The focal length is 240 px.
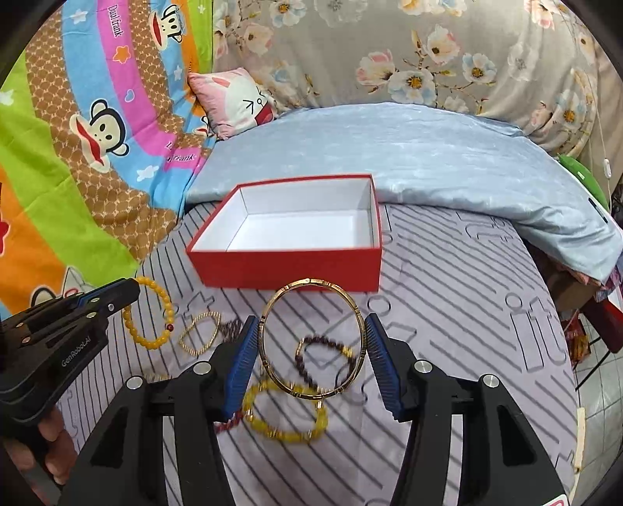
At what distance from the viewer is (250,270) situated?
270 millimetres

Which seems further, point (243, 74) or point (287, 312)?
point (243, 74)

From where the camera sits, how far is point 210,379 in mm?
68

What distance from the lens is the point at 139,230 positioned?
44.5 cm

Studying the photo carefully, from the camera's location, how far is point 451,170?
1.378 feet

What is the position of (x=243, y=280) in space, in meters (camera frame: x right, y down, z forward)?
(-0.084, 0.023, 0.286)

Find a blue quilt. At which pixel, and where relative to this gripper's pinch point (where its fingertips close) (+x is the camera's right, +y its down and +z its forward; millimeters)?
(428, 155), offset (271, -288, 356)

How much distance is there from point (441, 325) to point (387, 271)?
0.320 ft

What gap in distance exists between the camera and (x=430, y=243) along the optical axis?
1.033 feet

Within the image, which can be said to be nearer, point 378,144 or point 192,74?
point 378,144

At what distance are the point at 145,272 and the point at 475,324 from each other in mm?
493

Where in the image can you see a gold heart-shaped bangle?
(200, 335)

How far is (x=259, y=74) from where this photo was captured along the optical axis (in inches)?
35.16

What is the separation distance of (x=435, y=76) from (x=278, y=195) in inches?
38.04

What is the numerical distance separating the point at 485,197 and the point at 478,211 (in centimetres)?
3.1

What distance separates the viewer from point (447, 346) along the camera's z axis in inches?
8.01

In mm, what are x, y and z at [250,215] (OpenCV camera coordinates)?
(-114, -86, 432)

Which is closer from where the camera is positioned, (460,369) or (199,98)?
(460,369)

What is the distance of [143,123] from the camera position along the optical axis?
487 mm

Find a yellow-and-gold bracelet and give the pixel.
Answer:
(285, 416)

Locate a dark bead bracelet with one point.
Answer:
(328, 358)
